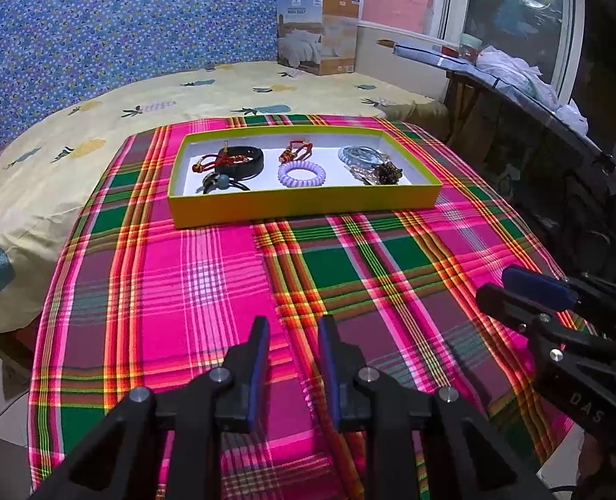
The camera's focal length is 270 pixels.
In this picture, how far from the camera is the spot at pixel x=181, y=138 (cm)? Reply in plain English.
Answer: The spot at pixel x=181, y=138 has a depth from the camera of 34.8 centimetres.
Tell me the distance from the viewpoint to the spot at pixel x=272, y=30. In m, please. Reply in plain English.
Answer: Along the camera's viewing axis, the spot at pixel x=272, y=30 is 1.205 metres out.
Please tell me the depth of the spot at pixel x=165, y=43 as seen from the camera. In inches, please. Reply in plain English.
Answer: The camera is separated from the spot at pixel x=165, y=43 by 35.0 inches.
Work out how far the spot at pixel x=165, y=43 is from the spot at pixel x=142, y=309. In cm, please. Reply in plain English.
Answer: The 3D distance between the spot at pixel x=165, y=43 and the spot at pixel x=142, y=309 comes to 143.1 centimetres.
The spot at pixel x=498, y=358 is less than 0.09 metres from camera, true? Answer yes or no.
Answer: no
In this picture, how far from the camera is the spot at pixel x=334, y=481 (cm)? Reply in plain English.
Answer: The z-distance from the camera to the spot at pixel x=334, y=481 is 10.1 centimetres.
